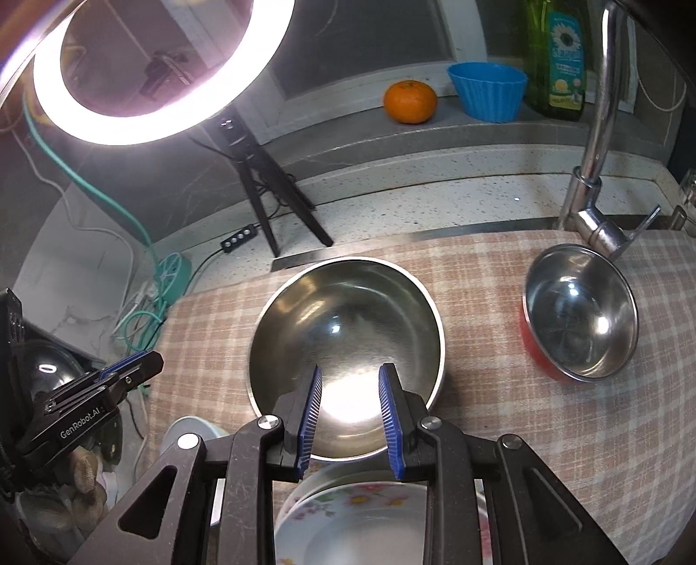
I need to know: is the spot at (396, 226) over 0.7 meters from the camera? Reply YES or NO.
NO
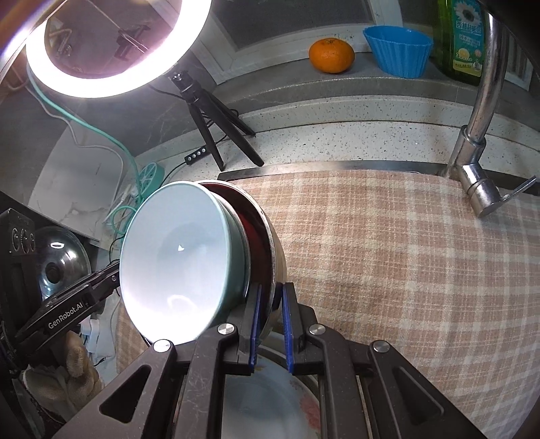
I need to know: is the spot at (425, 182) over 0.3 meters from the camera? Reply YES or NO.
NO
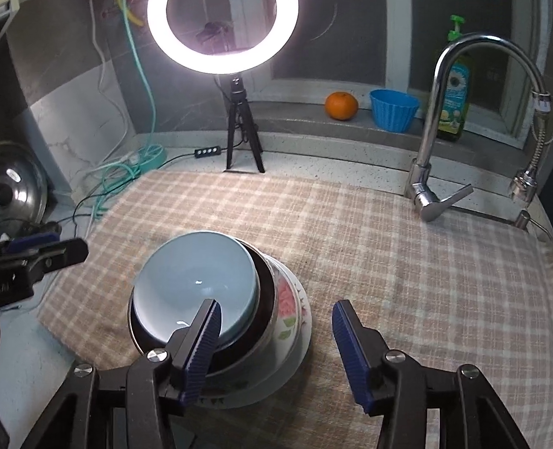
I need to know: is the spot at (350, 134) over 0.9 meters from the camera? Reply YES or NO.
NO
